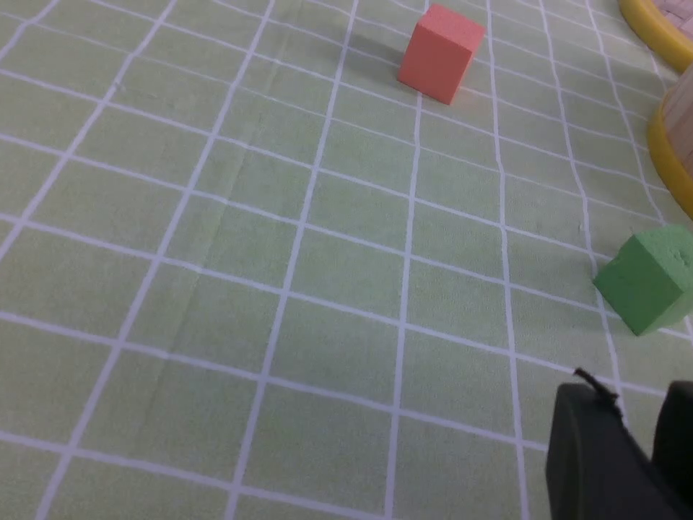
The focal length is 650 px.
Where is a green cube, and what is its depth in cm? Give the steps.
Pixel: (660, 275)
Edges: (626, 242), (689, 312)
Span in pixels = √((689 − 626)² + (312 − 242)²) = 94 px
True span ≈ 4.4 cm
Depth = focal length × true span / span in pixels = 650 × 4.4 / 94 = 30.4 cm
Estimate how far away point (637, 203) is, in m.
0.377
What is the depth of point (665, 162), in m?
0.404
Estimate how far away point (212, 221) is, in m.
0.265
